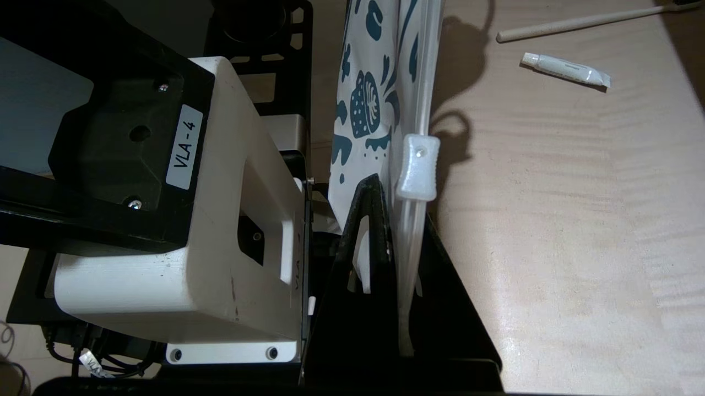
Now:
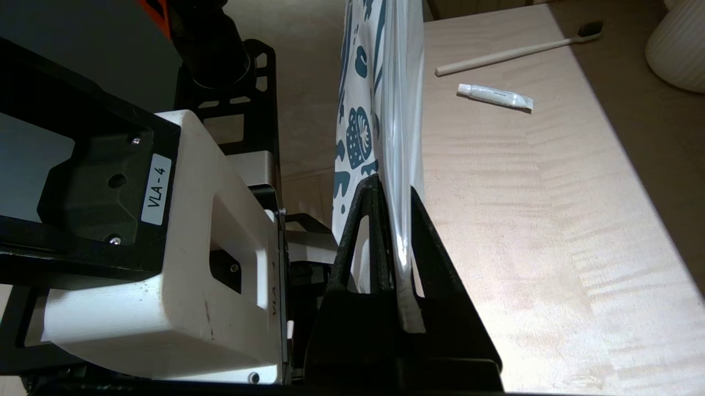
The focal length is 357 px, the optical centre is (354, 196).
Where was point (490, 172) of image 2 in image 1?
[553, 157]
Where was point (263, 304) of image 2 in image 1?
[287, 279]
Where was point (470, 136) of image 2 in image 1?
[532, 113]
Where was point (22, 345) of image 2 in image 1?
[42, 296]
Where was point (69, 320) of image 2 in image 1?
[81, 290]
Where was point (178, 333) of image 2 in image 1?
[201, 314]
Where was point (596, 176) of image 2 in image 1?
[679, 171]
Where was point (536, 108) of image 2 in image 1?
[613, 86]
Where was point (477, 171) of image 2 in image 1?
[538, 155]
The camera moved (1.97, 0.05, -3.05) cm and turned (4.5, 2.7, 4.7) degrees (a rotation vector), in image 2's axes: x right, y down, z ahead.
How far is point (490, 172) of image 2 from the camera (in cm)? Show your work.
In image 1: (553, 157)
Lens distortion: small
With the camera's turn undone = (553, 157) rotated by (-4.5, -2.7, -4.7) degrees = (528, 171)
Shift in x = 528 − 490 = 38 px
Pixels from centre = 528 − 354 = 174 px
Depth = (focal length × move right − pixels from centre × move ahead) ÷ shift = (357 × 1.97 − 174 × (-3.05)) ÷ 38 = (703.29 − (-530.7)) ÷ 38 = 1233.99 ÷ 38 = 32.5 cm
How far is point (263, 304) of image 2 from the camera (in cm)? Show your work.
In image 1: (287, 279)
Lens distortion: small
With the camera's turn undone = (287, 279) rotated by (-4.5, -2.7, -4.7) degrees = (276, 316)
Shift in x = 276 − 263 = 13 px
Pixels from centre = 276 − 354 = -78 px
Depth = (focal length × move right − pixels from centre × move ahead) ÷ shift = (357 × 1.97 − (-78) × (-3.05)) ÷ 13 = (703.29 − 237.9) ÷ 13 = 465.39 ÷ 13 = 35.8 cm
